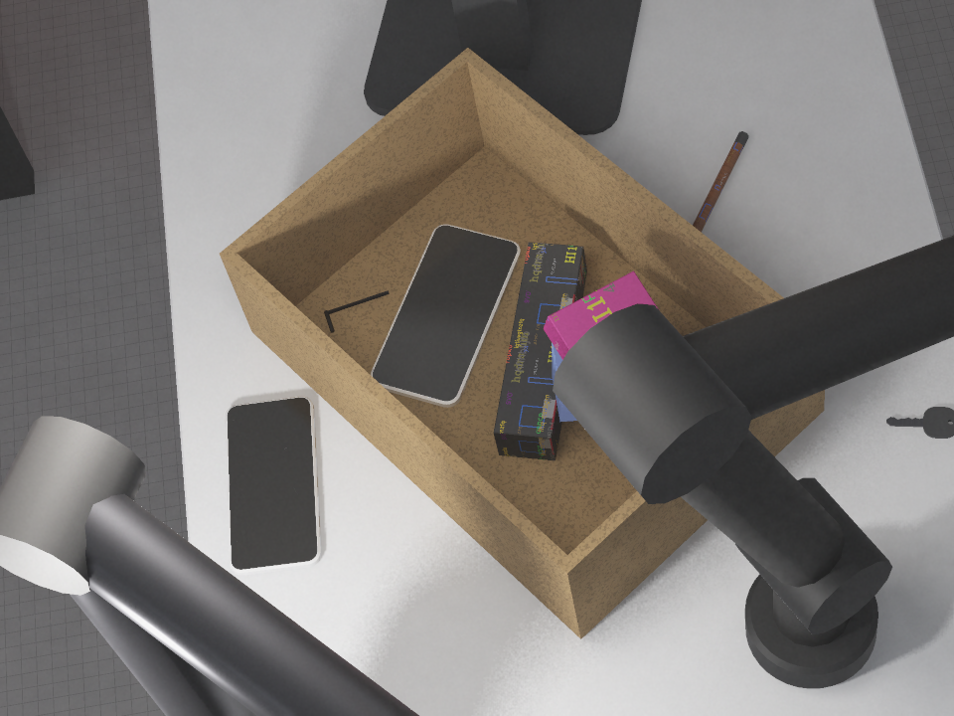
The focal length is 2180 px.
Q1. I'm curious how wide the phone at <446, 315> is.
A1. ~0.08 m

